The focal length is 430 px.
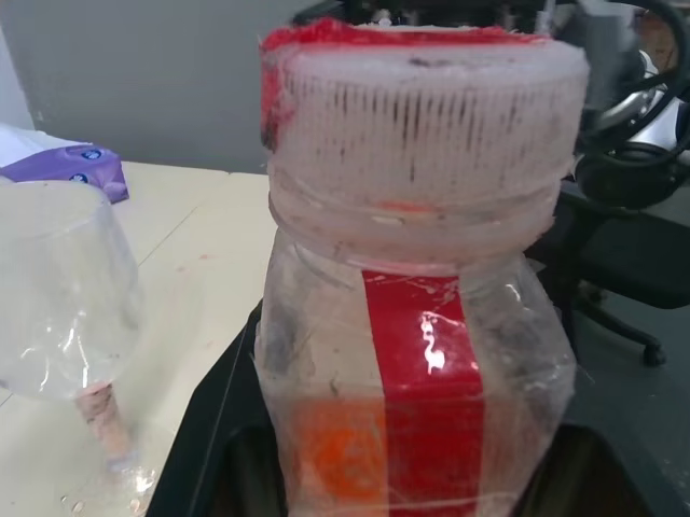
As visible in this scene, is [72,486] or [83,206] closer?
[83,206]

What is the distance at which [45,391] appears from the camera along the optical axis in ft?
0.618

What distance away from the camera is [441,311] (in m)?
0.060

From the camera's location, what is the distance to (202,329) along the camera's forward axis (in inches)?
14.55

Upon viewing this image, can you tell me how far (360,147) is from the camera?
62 mm

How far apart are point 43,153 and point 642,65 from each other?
626 millimetres

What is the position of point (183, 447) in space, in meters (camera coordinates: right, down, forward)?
(-0.023, 0.026, 0.059)

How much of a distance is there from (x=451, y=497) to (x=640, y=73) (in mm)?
316

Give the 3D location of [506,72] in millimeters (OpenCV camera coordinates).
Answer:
(22, -27, 61)

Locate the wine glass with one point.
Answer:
(68,296)

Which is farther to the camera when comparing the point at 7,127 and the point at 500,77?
the point at 7,127

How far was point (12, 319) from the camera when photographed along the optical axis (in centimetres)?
16.5

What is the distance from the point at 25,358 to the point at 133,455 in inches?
5.03

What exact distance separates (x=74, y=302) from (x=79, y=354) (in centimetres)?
2.8

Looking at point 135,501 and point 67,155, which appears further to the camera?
point 67,155

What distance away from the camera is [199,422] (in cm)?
6.1

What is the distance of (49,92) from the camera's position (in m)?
0.784

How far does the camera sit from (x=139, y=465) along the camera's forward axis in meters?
0.266
